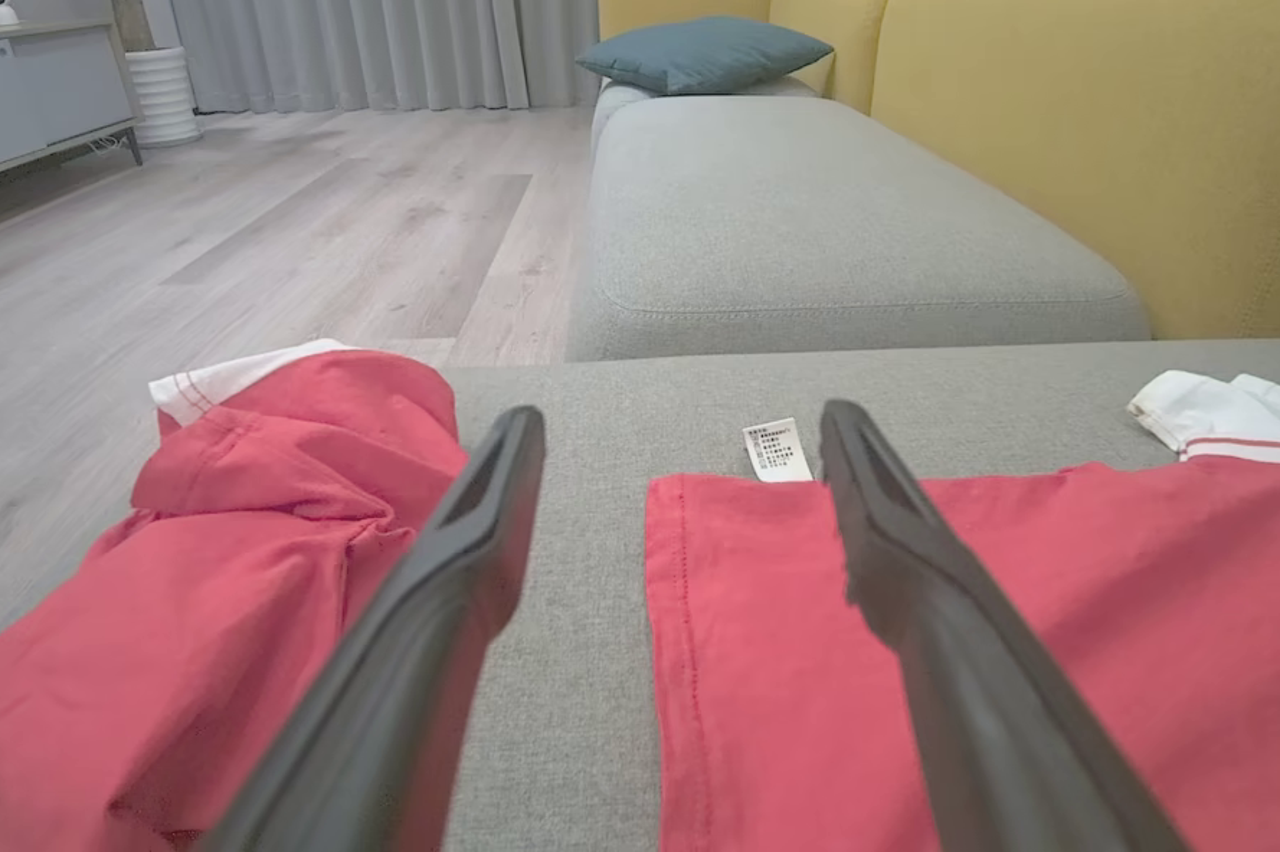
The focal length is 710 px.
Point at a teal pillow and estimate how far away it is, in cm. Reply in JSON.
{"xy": [713, 55], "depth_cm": 162.9}
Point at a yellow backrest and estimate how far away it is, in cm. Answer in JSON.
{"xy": [1270, 87], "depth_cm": 58.2}
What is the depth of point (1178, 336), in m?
0.693
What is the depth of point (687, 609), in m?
0.264
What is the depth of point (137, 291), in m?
1.519
